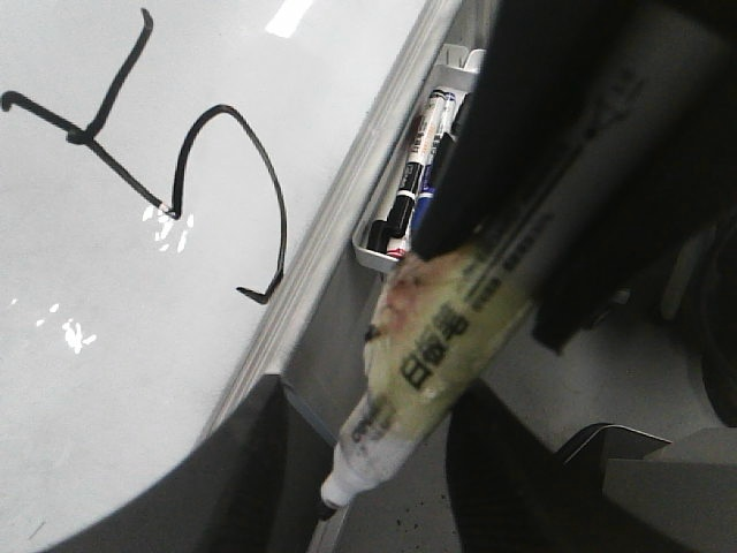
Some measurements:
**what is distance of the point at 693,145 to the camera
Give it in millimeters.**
68 millimeters

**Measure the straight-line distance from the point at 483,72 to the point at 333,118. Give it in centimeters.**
20.5 centimeters

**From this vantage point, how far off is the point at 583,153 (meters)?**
0.075 meters

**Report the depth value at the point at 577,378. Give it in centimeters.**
110.9 centimeters

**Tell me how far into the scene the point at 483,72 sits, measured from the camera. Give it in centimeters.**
7.6 centimeters

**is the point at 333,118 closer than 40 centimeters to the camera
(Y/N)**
Y

